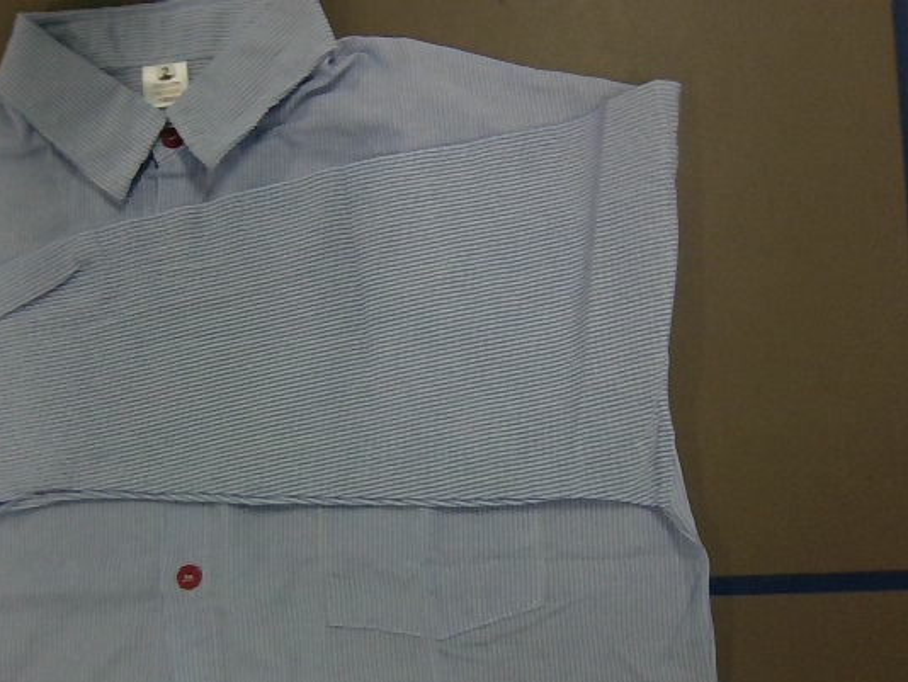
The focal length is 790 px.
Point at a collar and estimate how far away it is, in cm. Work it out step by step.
Location: (266, 43)
Edge pixels: (20, 110), (294, 85)
Size in the image = sqrt((294 - 20)^2 + (110 - 85)^2) = 275 px
Actual size ≈ 15.3 cm
Depth = focal length * actual size / size in the image = 790 * 15.3 / 275 = 44.0 cm
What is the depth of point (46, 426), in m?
0.424
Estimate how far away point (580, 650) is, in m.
0.399
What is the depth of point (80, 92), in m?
0.435
